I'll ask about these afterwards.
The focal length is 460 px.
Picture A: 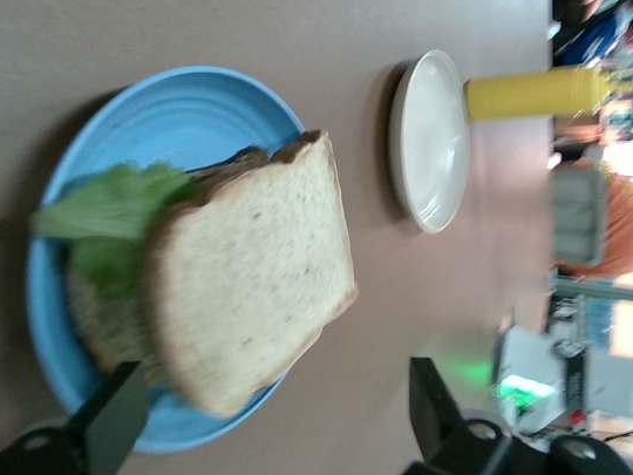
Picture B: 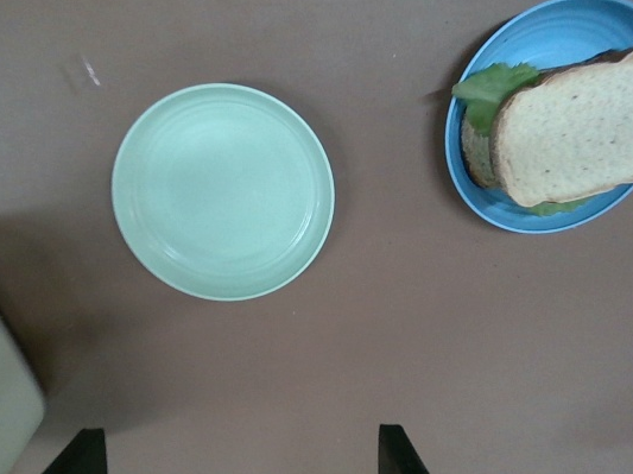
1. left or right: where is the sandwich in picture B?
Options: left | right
right
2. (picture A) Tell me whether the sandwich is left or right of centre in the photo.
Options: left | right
left
